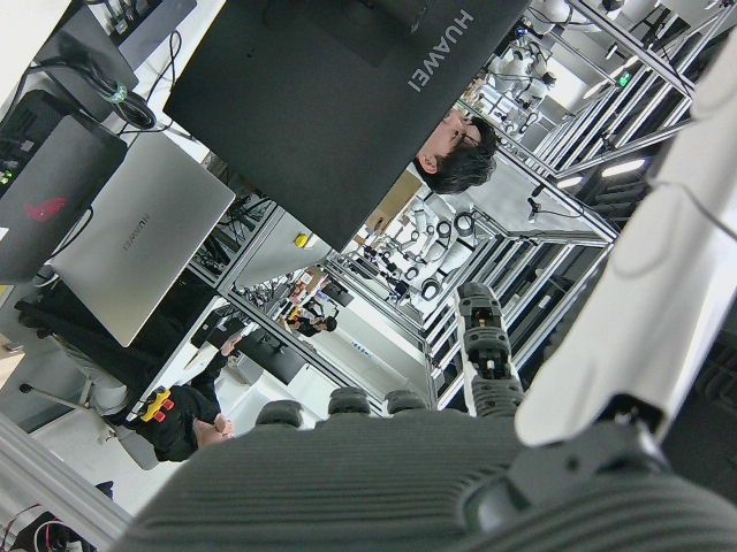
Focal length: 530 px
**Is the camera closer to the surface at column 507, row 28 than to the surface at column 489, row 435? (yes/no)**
No.

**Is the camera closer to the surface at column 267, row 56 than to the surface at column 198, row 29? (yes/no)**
Yes.

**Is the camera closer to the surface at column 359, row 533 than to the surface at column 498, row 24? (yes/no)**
Yes.

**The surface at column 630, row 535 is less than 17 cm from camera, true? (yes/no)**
Yes.

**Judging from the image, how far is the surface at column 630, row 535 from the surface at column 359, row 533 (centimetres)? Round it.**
4

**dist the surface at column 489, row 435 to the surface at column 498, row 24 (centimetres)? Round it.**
63

